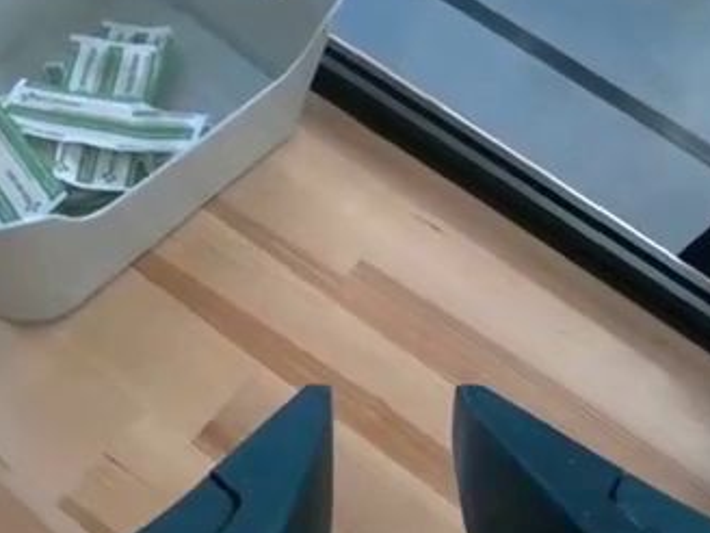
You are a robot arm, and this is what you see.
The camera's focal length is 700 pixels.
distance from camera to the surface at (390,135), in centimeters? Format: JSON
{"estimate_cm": 36.9}

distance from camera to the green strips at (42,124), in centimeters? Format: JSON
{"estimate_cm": 29.8}

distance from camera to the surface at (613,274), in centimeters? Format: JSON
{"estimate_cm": 35.0}

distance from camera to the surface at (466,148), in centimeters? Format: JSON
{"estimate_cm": 35.4}

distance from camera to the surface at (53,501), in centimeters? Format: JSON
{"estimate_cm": 24.5}

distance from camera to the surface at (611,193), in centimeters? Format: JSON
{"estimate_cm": 170.0}

